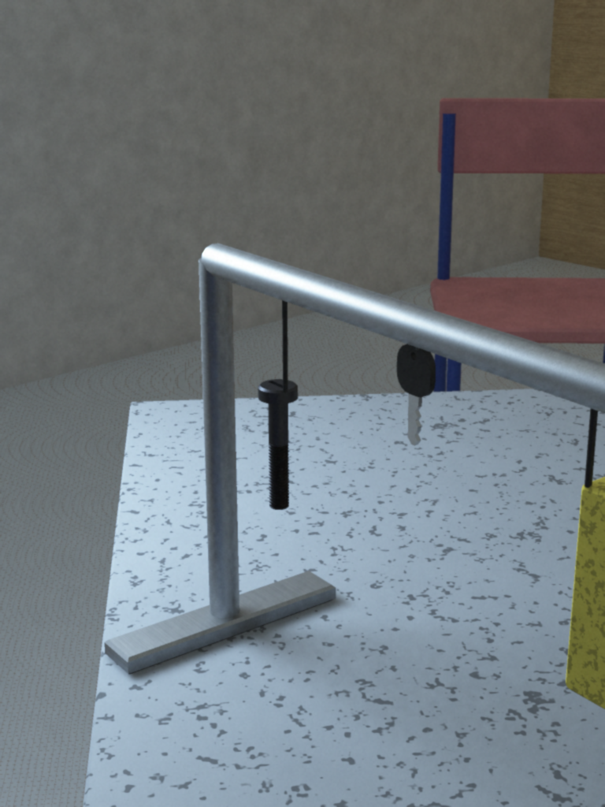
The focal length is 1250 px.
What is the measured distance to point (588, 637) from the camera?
54.4 centimetres

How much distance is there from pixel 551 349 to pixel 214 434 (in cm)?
28.4

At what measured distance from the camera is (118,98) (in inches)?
138.48

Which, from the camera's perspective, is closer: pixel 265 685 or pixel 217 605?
pixel 265 685

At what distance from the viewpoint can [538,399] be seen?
1.238 metres

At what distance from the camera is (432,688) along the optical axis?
746 mm

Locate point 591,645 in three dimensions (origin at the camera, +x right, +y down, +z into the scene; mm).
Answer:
(126, 106, 543)

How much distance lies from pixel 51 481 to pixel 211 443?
2177 millimetres

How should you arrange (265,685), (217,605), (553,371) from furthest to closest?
(217,605) > (265,685) > (553,371)

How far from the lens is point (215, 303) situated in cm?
73.2

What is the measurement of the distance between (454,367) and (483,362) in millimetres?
1891

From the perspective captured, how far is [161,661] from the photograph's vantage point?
0.771m

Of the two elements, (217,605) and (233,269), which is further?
(217,605)

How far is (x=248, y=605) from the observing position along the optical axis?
81.8 cm

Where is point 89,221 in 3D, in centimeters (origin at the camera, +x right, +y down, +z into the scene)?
(-60.7, -51.8, 355.2)

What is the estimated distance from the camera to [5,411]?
331.5 centimetres

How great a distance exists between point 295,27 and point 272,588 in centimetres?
331.5
